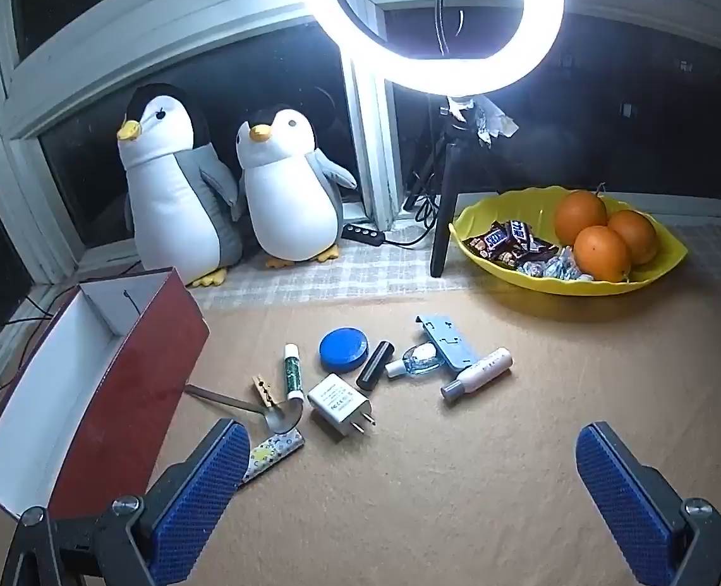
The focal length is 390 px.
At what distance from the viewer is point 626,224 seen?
1.260 feet

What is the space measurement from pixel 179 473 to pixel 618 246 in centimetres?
44.7

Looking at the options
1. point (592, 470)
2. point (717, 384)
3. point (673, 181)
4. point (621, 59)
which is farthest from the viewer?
point (673, 181)

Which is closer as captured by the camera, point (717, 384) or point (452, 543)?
point (452, 543)

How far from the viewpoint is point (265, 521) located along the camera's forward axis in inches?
10.73

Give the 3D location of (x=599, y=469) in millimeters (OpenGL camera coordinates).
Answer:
(63, -48, -82)

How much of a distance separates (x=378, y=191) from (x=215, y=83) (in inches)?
11.92

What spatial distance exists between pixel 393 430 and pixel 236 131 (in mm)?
483

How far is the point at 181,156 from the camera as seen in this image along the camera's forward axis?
1.514 feet

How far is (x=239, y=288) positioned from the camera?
52.3 cm

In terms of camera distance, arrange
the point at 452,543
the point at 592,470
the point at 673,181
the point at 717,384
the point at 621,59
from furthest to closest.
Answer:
the point at 673,181 → the point at 621,59 → the point at 717,384 → the point at 452,543 → the point at 592,470

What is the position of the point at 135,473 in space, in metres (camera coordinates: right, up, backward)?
(-0.215, -0.161, -0.291)

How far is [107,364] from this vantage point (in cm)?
44.7

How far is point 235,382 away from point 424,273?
0.846ft

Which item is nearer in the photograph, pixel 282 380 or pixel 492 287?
pixel 282 380

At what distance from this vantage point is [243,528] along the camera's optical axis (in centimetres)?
26.9

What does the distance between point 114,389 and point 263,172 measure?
30.7 cm

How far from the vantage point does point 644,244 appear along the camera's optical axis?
37.2 cm

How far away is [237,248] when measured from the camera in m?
0.550

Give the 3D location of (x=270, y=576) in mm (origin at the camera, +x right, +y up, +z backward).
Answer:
(-77, -213, -235)

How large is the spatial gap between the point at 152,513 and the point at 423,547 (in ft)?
0.770

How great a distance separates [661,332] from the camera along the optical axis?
33.1 centimetres

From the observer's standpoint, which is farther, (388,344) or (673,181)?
(673,181)
